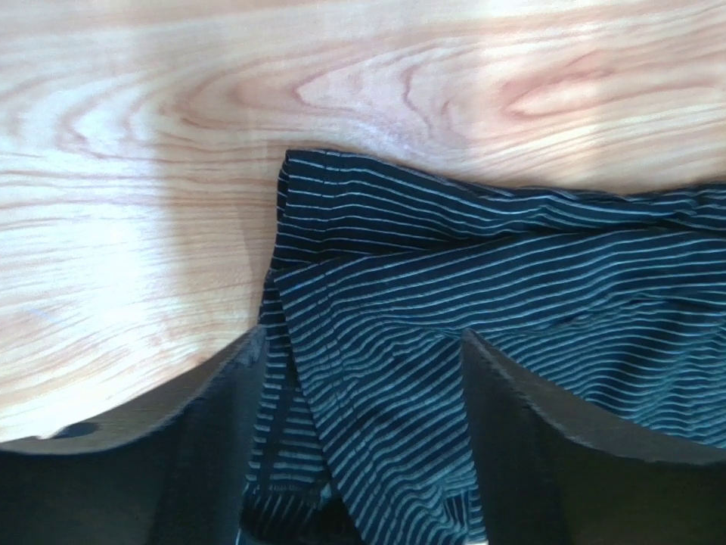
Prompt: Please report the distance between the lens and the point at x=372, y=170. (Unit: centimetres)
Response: 18.2 centimetres.

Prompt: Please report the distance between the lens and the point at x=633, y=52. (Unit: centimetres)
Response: 19.7 centimetres.

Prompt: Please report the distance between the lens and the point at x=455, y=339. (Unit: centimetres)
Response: 21.0 centimetres.

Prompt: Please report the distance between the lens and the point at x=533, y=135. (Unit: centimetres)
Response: 19.9 centimetres.

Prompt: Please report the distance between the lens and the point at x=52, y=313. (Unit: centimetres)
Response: 17.4 centimetres.

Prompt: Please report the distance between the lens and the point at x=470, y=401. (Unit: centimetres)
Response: 13.0 centimetres.

